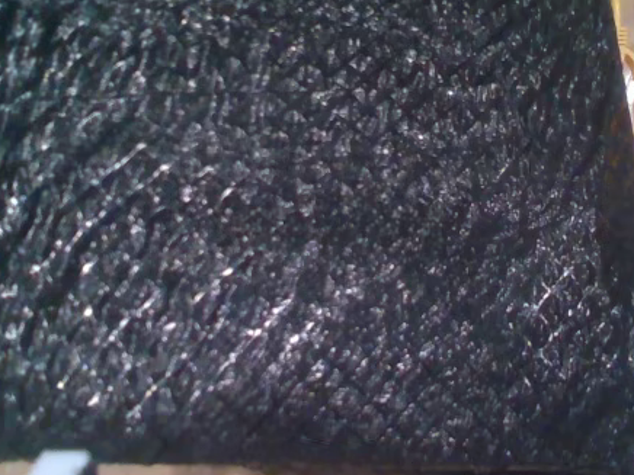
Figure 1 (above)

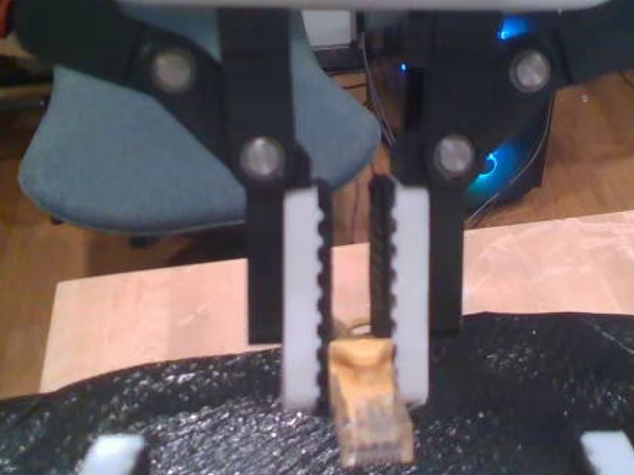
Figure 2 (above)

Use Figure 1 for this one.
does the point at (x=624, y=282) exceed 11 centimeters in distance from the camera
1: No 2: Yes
2
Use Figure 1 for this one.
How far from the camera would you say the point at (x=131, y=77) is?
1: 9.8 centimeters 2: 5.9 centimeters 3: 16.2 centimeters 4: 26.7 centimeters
4
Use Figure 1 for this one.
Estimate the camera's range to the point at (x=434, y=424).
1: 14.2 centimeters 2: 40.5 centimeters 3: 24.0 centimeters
3
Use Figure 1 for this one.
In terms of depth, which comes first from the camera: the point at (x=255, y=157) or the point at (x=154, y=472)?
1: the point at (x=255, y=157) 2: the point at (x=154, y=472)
1
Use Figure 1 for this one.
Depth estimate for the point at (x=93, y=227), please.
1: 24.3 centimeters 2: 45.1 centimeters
1
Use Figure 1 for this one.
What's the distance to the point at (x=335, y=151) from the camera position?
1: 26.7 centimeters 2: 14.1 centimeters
1
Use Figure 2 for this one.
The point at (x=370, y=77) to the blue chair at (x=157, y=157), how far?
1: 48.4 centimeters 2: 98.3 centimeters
2
